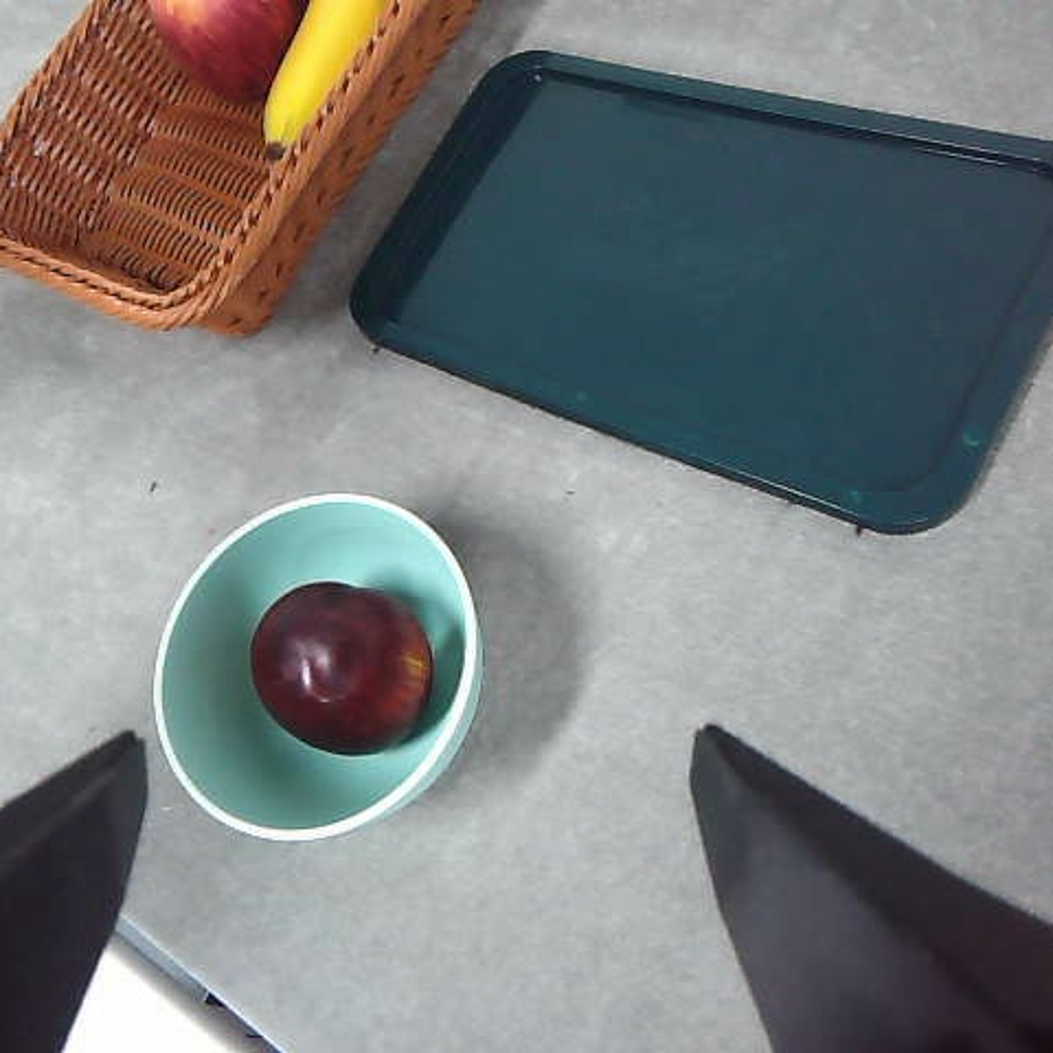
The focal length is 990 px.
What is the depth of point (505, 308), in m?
0.425
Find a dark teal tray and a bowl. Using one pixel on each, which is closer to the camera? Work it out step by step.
Dark teal tray: at (731, 286), depth: about 39.0 cm
Bowl: at (209, 725), depth: about 35.0 cm
Depths: 35.0 < 39.0
Closer to the camera: bowl
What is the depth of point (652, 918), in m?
0.319
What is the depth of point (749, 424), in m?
0.365
